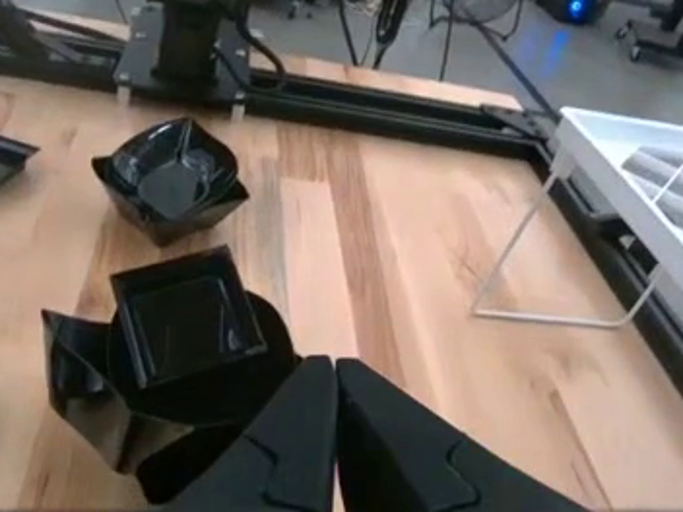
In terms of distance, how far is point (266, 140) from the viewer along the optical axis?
0.59m

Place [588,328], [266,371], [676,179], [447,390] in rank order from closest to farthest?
[266,371] < [676,179] < [447,390] < [588,328]

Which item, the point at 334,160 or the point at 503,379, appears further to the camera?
the point at 334,160

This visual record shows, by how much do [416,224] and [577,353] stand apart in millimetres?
163

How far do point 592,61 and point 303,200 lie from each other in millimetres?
4066

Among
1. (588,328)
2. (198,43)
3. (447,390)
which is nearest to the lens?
(447,390)

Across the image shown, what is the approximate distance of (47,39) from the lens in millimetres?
562

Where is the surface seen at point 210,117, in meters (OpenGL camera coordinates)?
(-0.127, 0.133, -0.596)

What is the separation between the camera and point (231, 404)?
0.28 m

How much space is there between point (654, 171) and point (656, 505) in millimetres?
187

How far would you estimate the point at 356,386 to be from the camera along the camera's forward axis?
0.09m

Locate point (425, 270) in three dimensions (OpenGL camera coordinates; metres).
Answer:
(0.063, -0.011, -0.489)

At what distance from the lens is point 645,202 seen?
0.988 feet

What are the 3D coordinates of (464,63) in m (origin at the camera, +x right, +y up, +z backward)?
(0.642, 1.027, -3.452)

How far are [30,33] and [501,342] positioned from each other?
48.0 cm

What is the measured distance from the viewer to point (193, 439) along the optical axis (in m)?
0.26

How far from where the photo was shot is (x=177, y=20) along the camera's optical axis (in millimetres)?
561

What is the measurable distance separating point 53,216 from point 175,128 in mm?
108

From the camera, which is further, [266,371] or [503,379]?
[503,379]

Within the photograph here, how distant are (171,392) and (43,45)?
435 millimetres

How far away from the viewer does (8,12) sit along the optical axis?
528 millimetres

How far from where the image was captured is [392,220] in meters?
0.54
